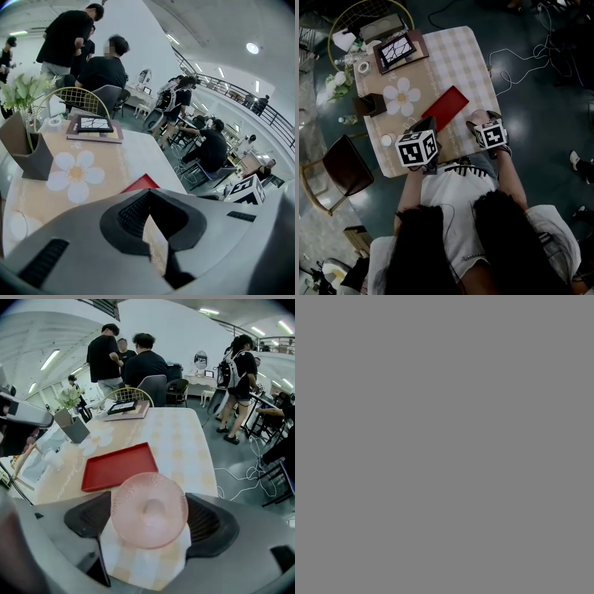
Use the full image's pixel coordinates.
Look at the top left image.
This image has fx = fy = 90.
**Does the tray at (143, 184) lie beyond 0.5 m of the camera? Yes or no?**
No.

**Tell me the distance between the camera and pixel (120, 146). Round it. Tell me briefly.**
Close to 0.38 m.

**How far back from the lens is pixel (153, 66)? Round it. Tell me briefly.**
Looks like 2.25 m.

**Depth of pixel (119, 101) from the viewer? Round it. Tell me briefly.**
Roughly 1.71 m.

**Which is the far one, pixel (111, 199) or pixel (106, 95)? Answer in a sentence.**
My answer is pixel (106, 95).

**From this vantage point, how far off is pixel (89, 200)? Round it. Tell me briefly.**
Roughly 0.18 m.

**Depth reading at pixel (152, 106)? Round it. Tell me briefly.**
2.96 m.

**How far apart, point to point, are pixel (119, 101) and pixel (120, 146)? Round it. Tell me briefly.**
roughly 1.74 m

